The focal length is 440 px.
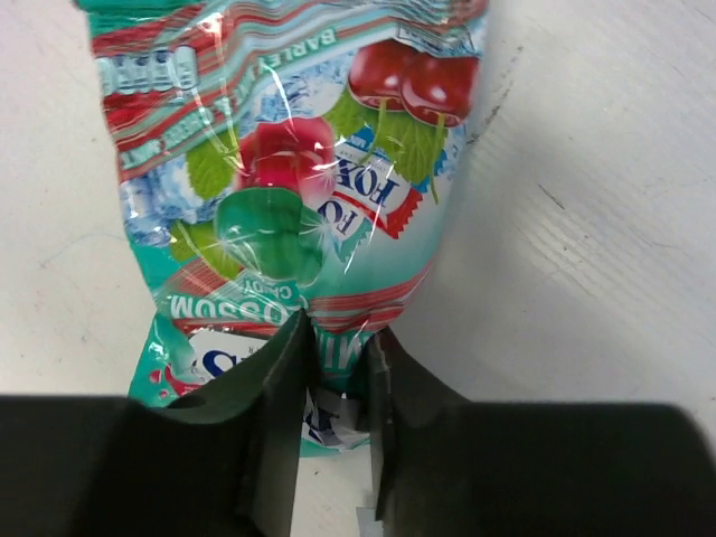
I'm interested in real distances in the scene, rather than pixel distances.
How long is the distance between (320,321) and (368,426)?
3.7 cm

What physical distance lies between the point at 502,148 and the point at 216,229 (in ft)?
0.31

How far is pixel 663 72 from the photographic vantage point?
0.402ft

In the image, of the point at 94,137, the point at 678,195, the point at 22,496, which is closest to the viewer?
the point at 22,496

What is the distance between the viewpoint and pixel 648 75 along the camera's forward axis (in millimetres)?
124

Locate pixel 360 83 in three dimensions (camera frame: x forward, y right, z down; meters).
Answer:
(0.117, 0.001, -0.051)

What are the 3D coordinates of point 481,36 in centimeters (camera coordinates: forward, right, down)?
(12.4, 3.5, -6.8)

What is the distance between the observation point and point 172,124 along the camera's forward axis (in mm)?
139

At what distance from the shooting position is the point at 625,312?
0.449 ft

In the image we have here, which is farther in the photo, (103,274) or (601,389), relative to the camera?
(103,274)

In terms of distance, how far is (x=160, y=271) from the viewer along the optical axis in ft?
0.49

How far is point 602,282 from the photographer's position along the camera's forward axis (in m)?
0.14

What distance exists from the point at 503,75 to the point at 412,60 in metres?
0.04

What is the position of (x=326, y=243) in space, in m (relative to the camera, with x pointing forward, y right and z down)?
(0.121, -0.009, -0.009)

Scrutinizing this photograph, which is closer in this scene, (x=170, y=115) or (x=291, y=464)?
(x=291, y=464)

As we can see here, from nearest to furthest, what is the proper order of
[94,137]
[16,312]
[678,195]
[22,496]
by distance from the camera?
[22,496]
[678,195]
[94,137]
[16,312]

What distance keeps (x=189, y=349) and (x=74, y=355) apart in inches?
3.76

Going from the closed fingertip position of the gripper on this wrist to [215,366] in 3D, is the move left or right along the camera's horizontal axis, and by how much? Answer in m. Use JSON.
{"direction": "left", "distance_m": 0.044}

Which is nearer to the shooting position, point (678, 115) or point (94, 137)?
point (678, 115)

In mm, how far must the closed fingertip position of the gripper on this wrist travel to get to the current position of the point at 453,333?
40

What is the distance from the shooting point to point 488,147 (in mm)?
139

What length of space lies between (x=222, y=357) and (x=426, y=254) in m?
0.08

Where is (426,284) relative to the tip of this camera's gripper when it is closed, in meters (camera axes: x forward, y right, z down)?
(0.004, 0.030, -0.013)

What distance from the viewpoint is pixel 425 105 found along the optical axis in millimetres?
117

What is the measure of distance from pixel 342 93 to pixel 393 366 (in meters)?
0.07

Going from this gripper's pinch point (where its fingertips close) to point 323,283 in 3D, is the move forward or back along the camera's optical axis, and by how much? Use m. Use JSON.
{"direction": "back", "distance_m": 0.027}

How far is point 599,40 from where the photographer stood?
12.6 cm
